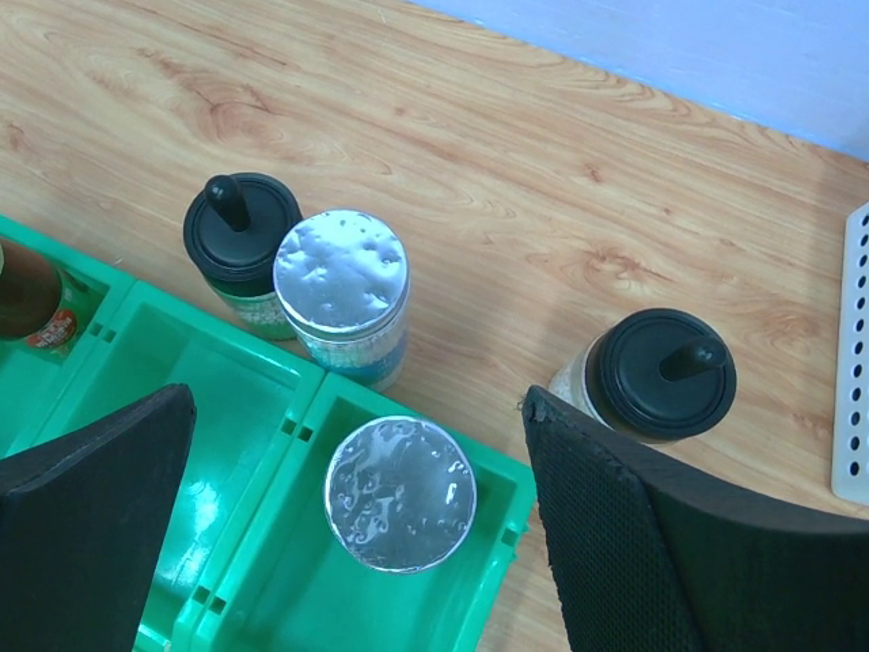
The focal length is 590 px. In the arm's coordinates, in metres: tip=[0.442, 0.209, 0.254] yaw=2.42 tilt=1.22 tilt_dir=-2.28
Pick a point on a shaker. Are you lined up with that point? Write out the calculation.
Shaker: pixel (399, 493)
Going straight down, the gripper lands at: (366, 445)
Offset right in the image ≈ 0.012 m
Offset up in the image ≈ -0.017 m
Image right, in the arm's axes = (cos(yaw), sin(yaw)) = (cos(2.42), sin(2.42)) = (-0.751, 0.661)
Image up, in the arm's axes = (-sin(yaw), cos(yaw)) = (-0.661, -0.751)
Move = offset right × image right + offset up × image up = 0.012 × (-0.751, 0.661) + (-0.017) × (-0.661, -0.751) = (0.002, 0.021) m
Target = tip + move = (0.442, 0.209) + (0.002, 0.021) = (0.444, 0.230) m
Distance to move = √(0.002² + 0.021²) = 0.021 m
Lined up (within 0.02 m)? 0.021 ≥ 0.02, so no
